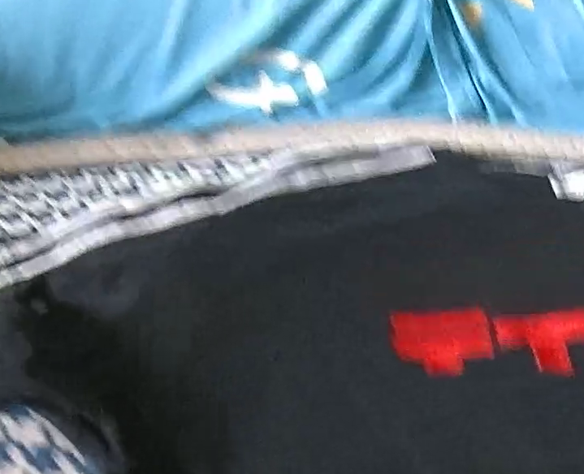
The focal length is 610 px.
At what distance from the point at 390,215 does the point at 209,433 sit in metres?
0.140

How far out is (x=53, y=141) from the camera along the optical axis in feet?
1.336

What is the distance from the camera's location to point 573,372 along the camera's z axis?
0.220m

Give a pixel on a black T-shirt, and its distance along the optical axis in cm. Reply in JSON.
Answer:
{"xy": [535, 448], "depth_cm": 19.6}

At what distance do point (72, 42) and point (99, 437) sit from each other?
0.981 ft

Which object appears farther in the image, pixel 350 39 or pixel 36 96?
pixel 36 96

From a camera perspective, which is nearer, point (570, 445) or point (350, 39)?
point (570, 445)

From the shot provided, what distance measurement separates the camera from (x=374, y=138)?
0.362 meters

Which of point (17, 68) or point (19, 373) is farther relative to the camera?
point (17, 68)

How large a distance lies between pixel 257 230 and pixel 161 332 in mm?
72

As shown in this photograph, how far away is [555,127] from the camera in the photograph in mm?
363

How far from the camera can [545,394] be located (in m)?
0.213

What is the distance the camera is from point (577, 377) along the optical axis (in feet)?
0.714

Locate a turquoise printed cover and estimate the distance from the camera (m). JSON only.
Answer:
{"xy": [292, 28], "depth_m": 0.372}

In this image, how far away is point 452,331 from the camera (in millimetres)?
241

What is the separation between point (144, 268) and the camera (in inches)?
11.12

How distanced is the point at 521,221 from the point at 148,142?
239 millimetres

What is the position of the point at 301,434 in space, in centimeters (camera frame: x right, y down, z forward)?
(0.3, 7.1, 21.1)

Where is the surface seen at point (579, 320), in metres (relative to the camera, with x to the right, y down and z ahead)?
(0.123, 0.033, 0.239)
